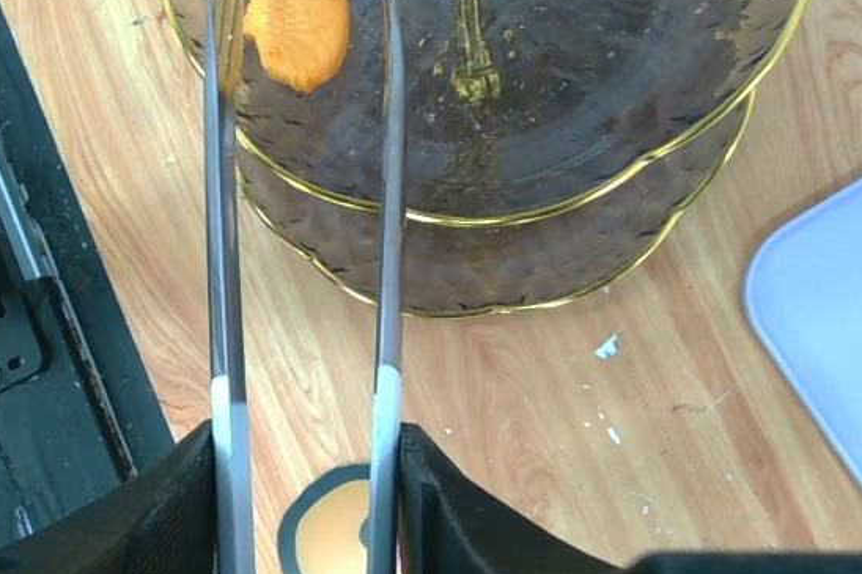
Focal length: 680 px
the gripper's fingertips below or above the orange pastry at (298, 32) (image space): Below.
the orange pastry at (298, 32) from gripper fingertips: 143 mm.
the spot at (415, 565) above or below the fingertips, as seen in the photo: Below.
